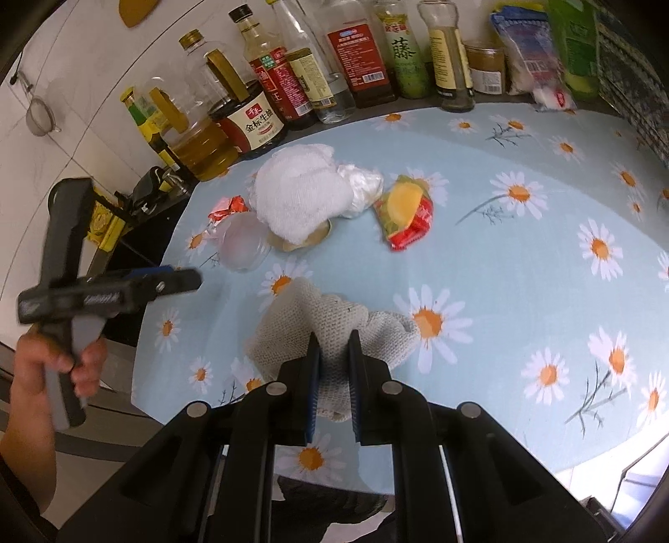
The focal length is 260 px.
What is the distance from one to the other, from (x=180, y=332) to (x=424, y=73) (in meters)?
0.498

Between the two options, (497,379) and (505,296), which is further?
(505,296)

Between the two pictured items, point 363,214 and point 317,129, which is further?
point 317,129

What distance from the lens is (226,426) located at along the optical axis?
6.4 centimetres

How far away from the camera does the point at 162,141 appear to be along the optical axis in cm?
38.2

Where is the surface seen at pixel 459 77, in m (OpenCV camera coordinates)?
(0.162, -0.254, 0.220)

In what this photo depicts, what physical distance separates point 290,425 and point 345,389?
0.181 ft

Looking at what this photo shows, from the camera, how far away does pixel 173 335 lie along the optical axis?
0.274 metres

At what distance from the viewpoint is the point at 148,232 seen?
0.550 metres

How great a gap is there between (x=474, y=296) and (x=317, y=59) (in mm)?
344

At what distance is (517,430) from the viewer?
11.4 centimetres

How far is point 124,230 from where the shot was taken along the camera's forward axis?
0.579m

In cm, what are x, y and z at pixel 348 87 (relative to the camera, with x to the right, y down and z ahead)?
(2.5, -29.0, 31.4)

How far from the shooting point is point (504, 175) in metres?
0.201

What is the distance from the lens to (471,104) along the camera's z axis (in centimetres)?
25.2

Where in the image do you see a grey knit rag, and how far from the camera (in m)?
(334, 322), 0.113 m

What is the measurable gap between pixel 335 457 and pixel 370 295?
0.130 m

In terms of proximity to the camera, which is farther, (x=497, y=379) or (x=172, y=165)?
(x=172, y=165)
